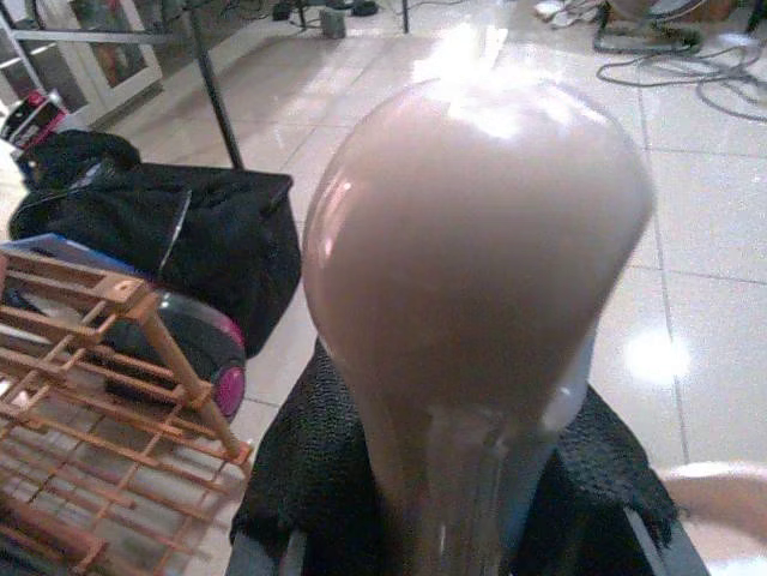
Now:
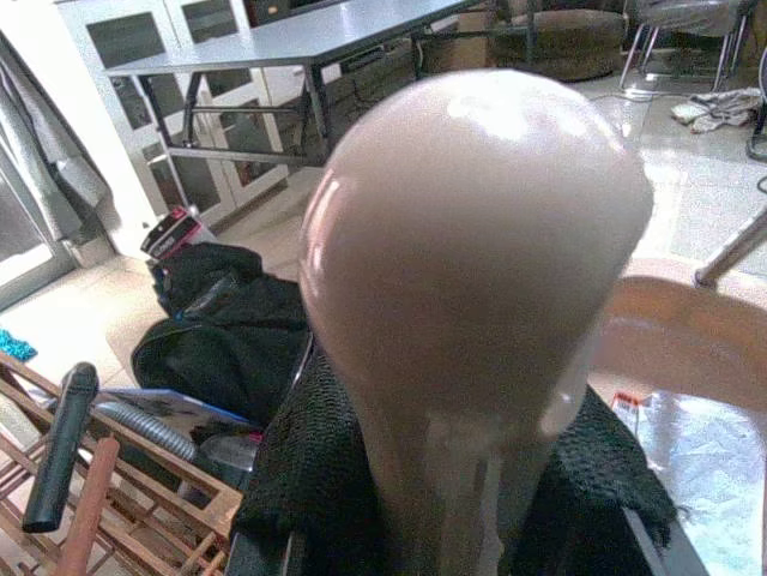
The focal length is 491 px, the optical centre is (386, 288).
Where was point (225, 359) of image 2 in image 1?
[107, 217]
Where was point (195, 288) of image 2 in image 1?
[69, 175]
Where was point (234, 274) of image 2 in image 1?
[110, 159]
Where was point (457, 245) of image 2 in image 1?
moved
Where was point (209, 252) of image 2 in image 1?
[79, 139]
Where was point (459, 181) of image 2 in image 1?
moved
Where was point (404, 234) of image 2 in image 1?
moved
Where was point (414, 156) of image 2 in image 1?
moved
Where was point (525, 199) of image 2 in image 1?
moved
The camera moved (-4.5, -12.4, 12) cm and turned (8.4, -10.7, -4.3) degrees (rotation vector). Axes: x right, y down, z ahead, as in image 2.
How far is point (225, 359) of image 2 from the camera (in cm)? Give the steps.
Match in image 1: (107, 217)
Lens distortion: small
Without the rotation = (107, 217) rotated by (-8.4, 10.7, 4.3) degrees = (223, 277)
Disparity in y = 277 - 359 = -82 px
Pixels from centre = 277 - 288 = -11 px
Depth = (focal length * move down - pixels from centre * move ahead) / disparity = (491 * (-12.4) - (-11) * 12) / (-82) = (-6088.4 - (-132)) / (-82) = -5956.4 / (-82) = 72.6 cm
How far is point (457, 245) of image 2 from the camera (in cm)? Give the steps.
Match in image 1: it moved, so can't triangulate
Estimated depth: about 6.5 cm
